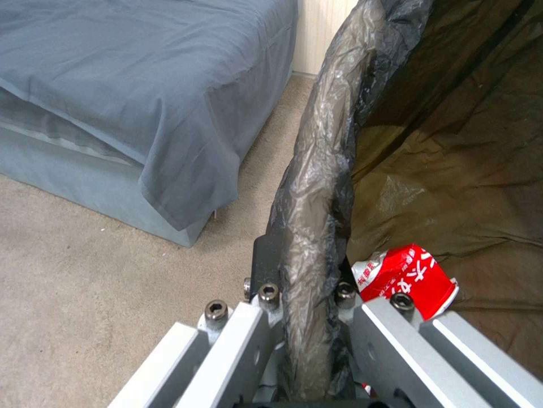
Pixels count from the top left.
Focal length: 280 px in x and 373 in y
Query: Give the range difference of the spot at [322, 25] relative to the spot at [39, 28].
Result: 41.5 cm
Query: For this image, determine the depth of the spot at [186, 305].
Result: 53.7 cm
Query: depth from camera for the spot at [227, 104]
Result: 50.8 cm
